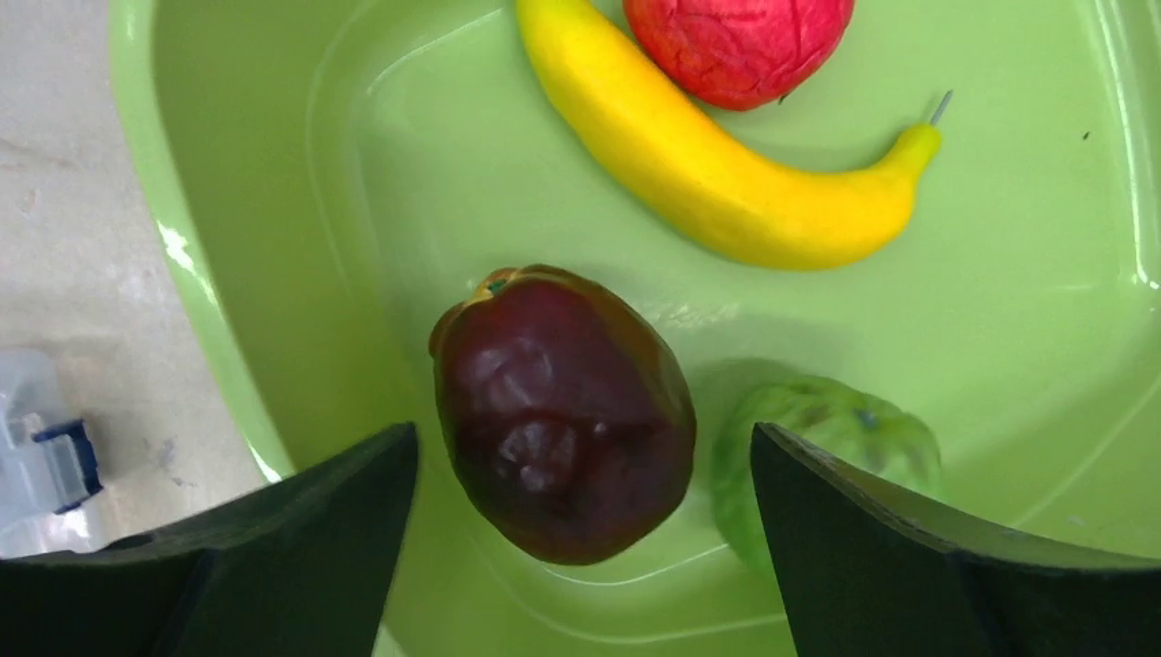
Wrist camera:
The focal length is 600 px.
The range from the camera to the dark purple plum is 15 cm.
The segment joining the green tray at pixel (274, 205) and the yellow banana at pixel (713, 156) has a length of 13 cm.
The real-world width of the dark purple plum is close to 8 cm.
Between the yellow banana and the green tray, the one lying at greater depth is the yellow banana.
Going straight from the dark purple plum at pixel (562, 412) to the red fruit at pixel (741, 41) covers 11 cm.
